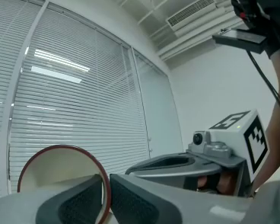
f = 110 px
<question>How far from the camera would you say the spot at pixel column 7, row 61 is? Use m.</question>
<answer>about 0.33 m</answer>
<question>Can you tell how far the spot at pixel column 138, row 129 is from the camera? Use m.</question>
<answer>about 1.05 m</answer>
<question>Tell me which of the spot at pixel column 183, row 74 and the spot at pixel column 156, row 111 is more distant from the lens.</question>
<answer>the spot at pixel column 183, row 74</answer>
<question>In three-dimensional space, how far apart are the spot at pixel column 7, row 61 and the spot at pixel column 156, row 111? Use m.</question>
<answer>about 1.44 m</answer>
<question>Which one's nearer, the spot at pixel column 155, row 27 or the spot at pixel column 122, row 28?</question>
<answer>the spot at pixel column 122, row 28</answer>
